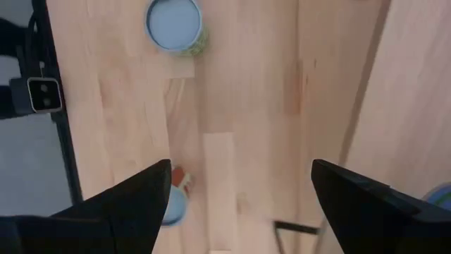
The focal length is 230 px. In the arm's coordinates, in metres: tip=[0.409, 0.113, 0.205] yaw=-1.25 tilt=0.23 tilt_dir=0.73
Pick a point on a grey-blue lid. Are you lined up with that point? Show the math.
Grey-blue lid: pixel (173, 20)
Spot straight below the gripper: (246, 119)
Error right in the picture ≈ -0.082 m
Error up in the picture ≈ 0.116 m
Picture right, in the arm's axes = (cos(yaw), sin(yaw)) = (cos(-1.25), sin(-1.25)) = (0.315, -0.949)
Picture up, in the arm's axes = (-sin(yaw), cos(yaw)) = (0.949, 0.315)
Move = error right × picture right + error up × picture up = -0.082 × (0.315, -0.949) + 0.116 × (0.949, 0.315) = (0.084, 0.114) m
New position = tip + move = (0.409, 0.113) + (0.084, 0.114) = (0.493, 0.227) m
Distance to move = √(0.084² + 0.114²) = 0.142 m
Lined up (within 0.02 m)? 0.142 ≥ 0.02, so no
